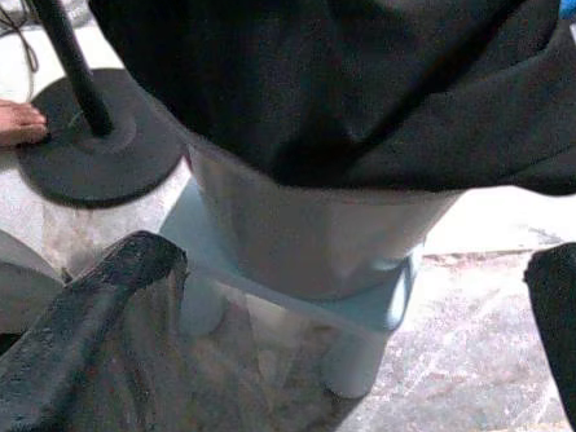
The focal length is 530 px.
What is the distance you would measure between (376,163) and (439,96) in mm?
53

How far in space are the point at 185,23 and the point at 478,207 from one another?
2.459 ft

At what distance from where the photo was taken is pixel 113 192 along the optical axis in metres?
0.872

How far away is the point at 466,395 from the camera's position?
0.754m

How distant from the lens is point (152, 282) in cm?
8.4

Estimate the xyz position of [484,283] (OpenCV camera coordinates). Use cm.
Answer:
(32.5, 11.2, 83.8)

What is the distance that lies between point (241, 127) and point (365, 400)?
598mm

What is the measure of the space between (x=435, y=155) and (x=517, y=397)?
0.641 meters

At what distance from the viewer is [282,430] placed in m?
0.730

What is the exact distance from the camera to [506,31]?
0.292 m

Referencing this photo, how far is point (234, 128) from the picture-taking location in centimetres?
26.2

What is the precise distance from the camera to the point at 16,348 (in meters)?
0.064

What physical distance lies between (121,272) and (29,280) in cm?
46.4

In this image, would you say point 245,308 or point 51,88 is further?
point 51,88

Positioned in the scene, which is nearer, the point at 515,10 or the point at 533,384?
the point at 515,10

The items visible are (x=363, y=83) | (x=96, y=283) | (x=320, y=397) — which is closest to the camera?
(x=96, y=283)

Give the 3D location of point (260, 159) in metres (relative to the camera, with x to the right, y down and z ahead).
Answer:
(-0.013, -0.027, 0.254)

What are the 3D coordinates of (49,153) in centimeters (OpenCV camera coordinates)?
(-39.6, -10.4, 90.3)

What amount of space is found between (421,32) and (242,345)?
24.08 inches

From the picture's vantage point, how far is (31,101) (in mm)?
943

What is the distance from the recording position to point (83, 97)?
85.8 centimetres

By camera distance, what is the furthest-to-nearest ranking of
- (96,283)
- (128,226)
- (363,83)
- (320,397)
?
(128,226)
(320,397)
(363,83)
(96,283)

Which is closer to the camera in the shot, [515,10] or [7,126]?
[515,10]
